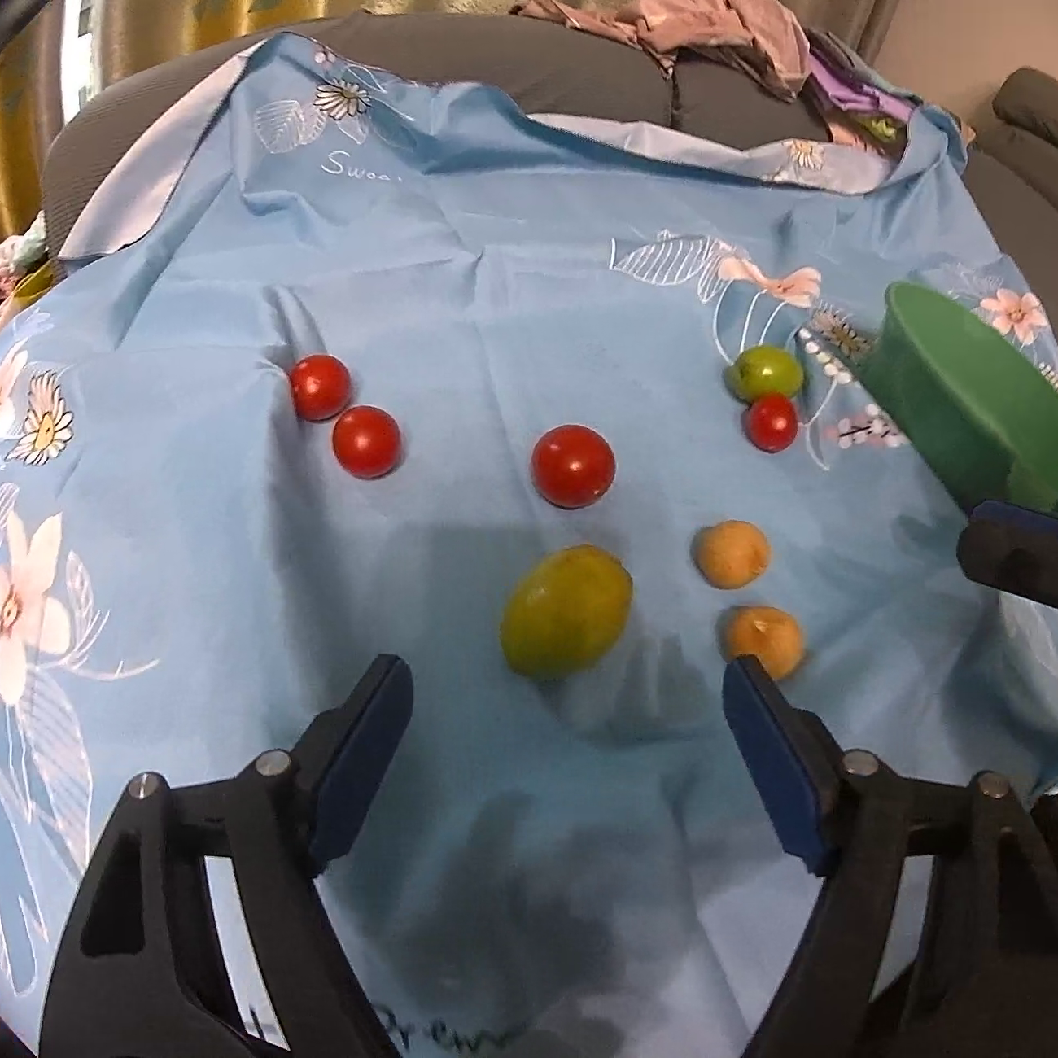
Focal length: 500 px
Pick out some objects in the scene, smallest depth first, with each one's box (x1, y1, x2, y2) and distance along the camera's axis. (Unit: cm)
1. green lime: [500, 544, 633, 680]; 13.8 cm
2. small orange fruit: [724, 606, 805, 680]; 15.2 cm
3. small orange fruit: [694, 520, 772, 590]; 17.1 cm
4. red cherry tomato: [332, 406, 401, 479]; 17.2 cm
5. red cherry tomato: [531, 425, 615, 509]; 17.7 cm
6. red cherry tomato: [290, 354, 352, 422]; 18.3 cm
7. red cherry tomato: [743, 393, 798, 452]; 22.4 cm
8. green lime: [724, 345, 804, 404]; 23.3 cm

